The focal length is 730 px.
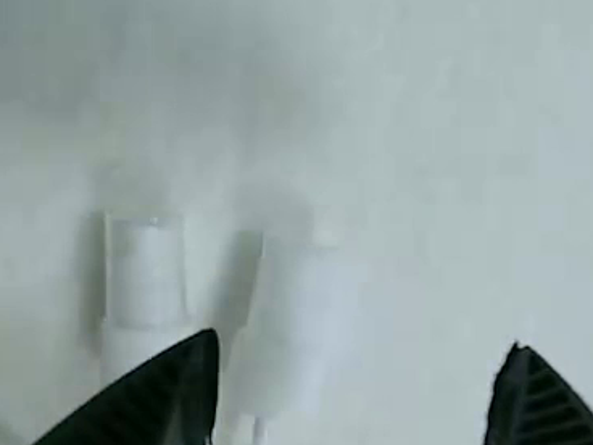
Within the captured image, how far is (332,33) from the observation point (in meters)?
0.184

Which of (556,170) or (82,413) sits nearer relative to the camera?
(82,413)

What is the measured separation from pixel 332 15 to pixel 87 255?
0.275 ft

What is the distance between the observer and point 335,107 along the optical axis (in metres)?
0.186

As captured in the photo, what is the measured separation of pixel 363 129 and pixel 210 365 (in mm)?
80

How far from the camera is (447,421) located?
200 millimetres

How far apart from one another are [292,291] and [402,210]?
0.115ft

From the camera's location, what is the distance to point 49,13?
170 millimetres

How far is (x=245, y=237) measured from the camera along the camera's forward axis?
0.604 ft

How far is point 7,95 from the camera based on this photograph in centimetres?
17.0

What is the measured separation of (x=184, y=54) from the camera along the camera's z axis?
177mm

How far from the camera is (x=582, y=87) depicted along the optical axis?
19.9 centimetres

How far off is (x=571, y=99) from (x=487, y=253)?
45mm

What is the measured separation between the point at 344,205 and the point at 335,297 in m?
0.024

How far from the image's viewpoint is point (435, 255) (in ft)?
0.639

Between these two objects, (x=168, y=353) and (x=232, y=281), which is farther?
(x=232, y=281)

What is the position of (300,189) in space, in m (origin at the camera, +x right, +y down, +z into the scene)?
(0.001, -0.008, 0.186)

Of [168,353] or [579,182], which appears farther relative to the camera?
[579,182]

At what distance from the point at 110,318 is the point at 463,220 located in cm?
9.4

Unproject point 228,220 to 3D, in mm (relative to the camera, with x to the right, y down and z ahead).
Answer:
(-17, -1, 183)

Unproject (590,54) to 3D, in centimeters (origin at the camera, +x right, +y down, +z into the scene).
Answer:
(7.5, -4.3, 19.8)
